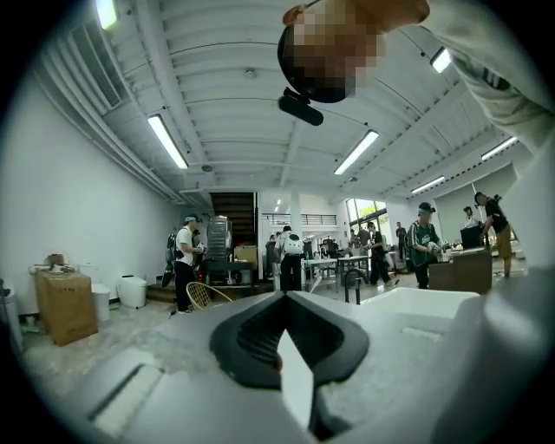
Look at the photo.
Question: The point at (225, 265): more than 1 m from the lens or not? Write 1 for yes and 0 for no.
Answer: 1

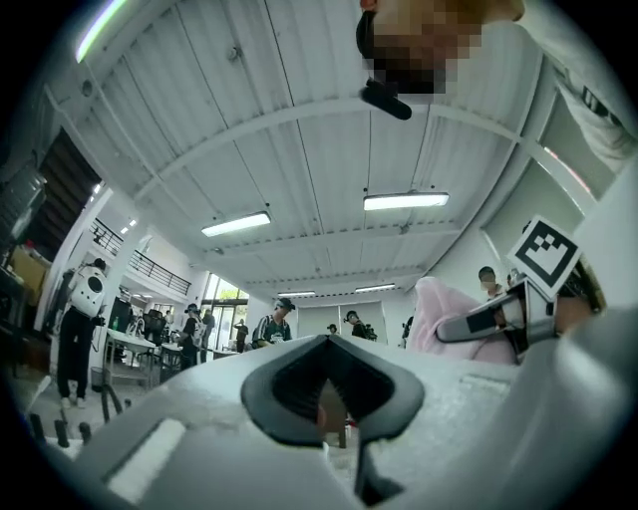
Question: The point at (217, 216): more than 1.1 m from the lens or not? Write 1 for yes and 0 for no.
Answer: 1

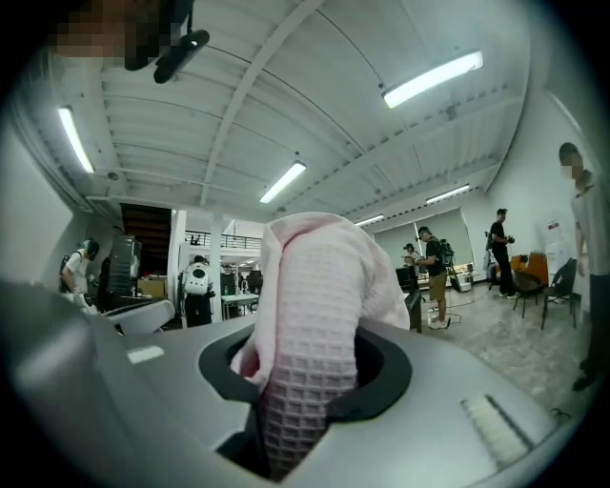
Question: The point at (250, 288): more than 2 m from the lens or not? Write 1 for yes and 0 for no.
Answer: 1

